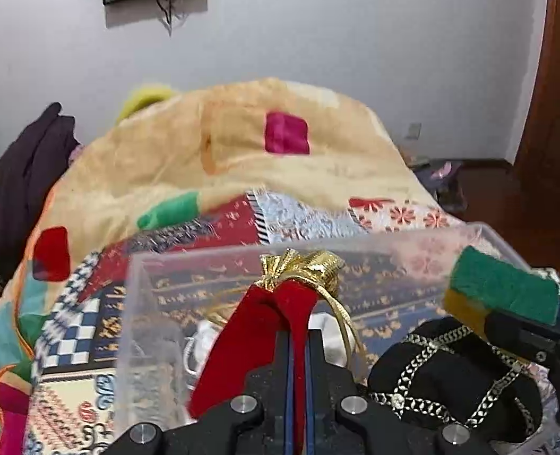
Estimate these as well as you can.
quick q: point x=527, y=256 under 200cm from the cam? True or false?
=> true
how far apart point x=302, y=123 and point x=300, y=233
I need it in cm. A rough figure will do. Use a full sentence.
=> Measured point to point, point x=302, y=123 and point x=300, y=233 are 32cm apart.
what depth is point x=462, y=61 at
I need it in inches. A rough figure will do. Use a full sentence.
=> The range from the camera to point x=462, y=61 is 55in.
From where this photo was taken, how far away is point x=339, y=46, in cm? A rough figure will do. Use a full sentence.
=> Point x=339, y=46 is at a depth of 127cm.
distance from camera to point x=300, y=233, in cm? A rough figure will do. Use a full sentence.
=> From the viewpoint of this photo, point x=300, y=233 is 35cm away.
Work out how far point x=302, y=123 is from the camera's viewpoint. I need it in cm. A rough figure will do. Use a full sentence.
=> The range from the camera to point x=302, y=123 is 60cm.
